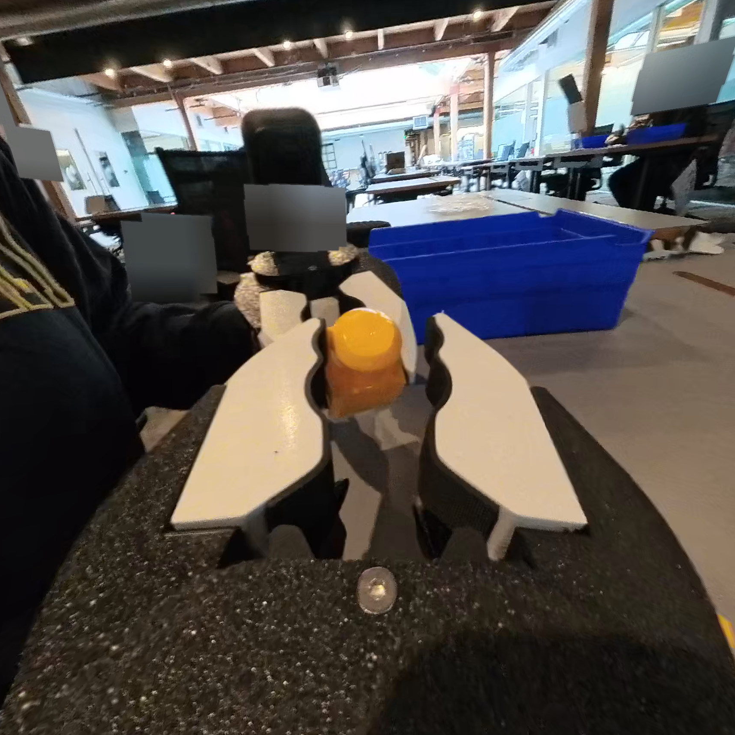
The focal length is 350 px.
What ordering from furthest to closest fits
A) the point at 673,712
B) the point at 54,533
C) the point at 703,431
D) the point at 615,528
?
the point at 703,431, the point at 54,533, the point at 615,528, the point at 673,712

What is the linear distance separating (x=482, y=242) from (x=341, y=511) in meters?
0.44

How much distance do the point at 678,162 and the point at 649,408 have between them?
3598mm

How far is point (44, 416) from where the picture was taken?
0.642 feet

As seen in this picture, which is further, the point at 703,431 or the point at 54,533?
the point at 703,431

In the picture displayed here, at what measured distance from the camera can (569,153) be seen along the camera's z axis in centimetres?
294.4

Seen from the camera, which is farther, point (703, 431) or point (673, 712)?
point (703, 431)

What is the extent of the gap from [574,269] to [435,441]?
33.7 centimetres

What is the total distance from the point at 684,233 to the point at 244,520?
2.735ft

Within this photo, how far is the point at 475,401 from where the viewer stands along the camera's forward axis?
8.5 cm

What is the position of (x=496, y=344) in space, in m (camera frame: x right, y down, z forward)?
(0.145, -0.027, 0.375)

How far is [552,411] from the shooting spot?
8.2 cm

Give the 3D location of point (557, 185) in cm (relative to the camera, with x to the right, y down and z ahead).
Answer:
(233.4, -222.5, 402.3)

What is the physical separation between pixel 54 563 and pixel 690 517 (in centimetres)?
33.4

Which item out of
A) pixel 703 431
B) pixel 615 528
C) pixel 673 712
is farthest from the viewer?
pixel 703 431

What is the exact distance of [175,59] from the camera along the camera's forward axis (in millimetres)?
4263

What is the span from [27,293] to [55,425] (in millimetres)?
79

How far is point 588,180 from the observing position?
354.8 cm

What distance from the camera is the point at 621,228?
34.8 centimetres

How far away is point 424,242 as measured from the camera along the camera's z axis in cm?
51.8

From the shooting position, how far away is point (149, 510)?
6.5cm

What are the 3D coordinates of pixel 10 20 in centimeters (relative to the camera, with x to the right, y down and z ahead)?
(-378.0, -371.4, 365.3)
